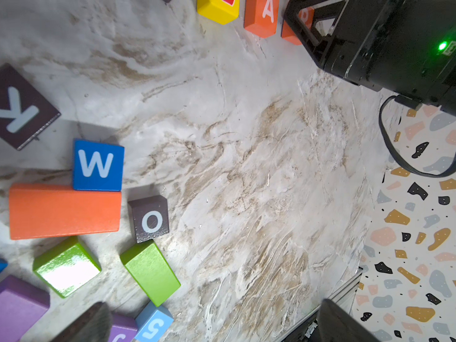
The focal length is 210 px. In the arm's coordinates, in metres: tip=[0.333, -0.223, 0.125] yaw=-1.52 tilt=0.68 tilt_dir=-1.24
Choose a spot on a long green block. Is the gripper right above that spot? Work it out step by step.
Long green block: at (144, 262)
Going straight down, the gripper lands at: (141, 231)
Offset right in the image ≈ 0.001 m
Offset up in the image ≈ -0.027 m
Image right, in the arm's axes = (cos(yaw), sin(yaw)) = (cos(-1.52), sin(-1.52)) = (0.051, -0.999)
Image up, in the arm's axes = (-sin(yaw), cos(yaw)) = (0.999, 0.051)
Move = offset right × image right + offset up × image up = 0.001 × (0.051, -0.999) + (-0.027) × (0.999, 0.051) = (-0.027, -0.002) m
New position = tip + move = (0.333, -0.223) + (-0.027, -0.002) = (0.306, -0.225) m
Distance to move = √((-0.027)² + (-0.002)²) = 0.027 m
Lined up (within 0.02 m)? 0.027 ≥ 0.02, so no
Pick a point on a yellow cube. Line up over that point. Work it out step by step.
Yellow cube: at (217, 13)
Going straight down, the gripper lands at: (141, 231)
Offset right in the image ≈ 0.074 m
Offset up in the image ≈ 0.155 m
Image right, in the arm's axes = (cos(yaw), sin(yaw)) = (cos(-1.52), sin(-1.52)) = (0.051, -0.999)
Image up, in the arm's axes = (-sin(yaw), cos(yaw)) = (0.999, 0.051)
Move = offset right × image right + offset up × image up = 0.074 × (0.051, -0.999) + 0.155 × (0.999, 0.051) = (0.159, -0.066) m
New position = tip + move = (0.333, -0.223) + (0.159, -0.066) = (0.492, -0.289) m
Distance to move = √(0.159² + (-0.066)²) = 0.172 m
Lined up already (within 0.02 m)? 0.172 ≥ 0.02, so no
